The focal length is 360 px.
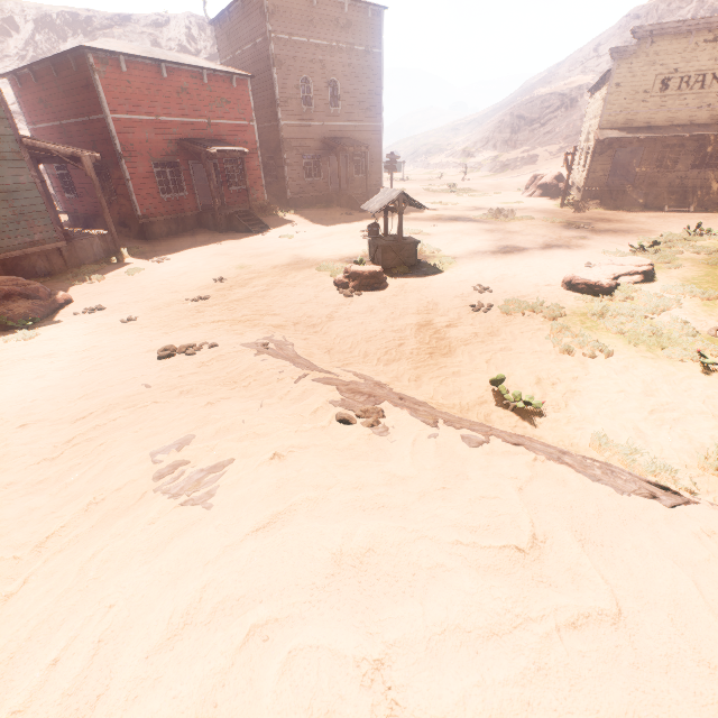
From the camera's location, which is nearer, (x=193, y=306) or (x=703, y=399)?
(x=703, y=399)

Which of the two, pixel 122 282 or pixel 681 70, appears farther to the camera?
pixel 681 70

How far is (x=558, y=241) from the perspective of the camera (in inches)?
582

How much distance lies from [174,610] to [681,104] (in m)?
31.0

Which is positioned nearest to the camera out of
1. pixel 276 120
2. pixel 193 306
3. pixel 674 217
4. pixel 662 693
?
pixel 662 693

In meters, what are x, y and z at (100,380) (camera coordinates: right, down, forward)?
(-3.28, 0.28, 4.55)

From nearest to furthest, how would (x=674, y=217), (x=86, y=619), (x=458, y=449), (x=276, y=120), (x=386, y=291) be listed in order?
(x=86, y=619) < (x=458, y=449) < (x=386, y=291) < (x=674, y=217) < (x=276, y=120)

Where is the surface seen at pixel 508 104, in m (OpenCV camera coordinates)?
(26.96, -45.74, 64.62)

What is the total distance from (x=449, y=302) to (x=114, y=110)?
16.1 m

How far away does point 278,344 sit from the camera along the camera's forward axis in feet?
21.5

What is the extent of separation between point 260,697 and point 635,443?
550 cm

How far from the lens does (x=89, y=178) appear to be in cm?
1741

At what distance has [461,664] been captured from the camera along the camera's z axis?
2.74 ft

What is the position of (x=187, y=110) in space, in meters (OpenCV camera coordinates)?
(-8.17, -11.86, 17.14)

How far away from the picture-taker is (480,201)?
87.3 ft

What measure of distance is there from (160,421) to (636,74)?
3000cm

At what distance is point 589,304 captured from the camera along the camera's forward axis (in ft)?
29.0

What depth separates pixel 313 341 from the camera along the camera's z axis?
24.7 feet

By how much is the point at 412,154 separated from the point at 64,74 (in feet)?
219

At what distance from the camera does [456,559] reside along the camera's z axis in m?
1.08

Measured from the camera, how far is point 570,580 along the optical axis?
3.34 ft

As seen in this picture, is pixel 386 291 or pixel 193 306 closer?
pixel 193 306

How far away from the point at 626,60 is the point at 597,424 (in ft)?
86.8
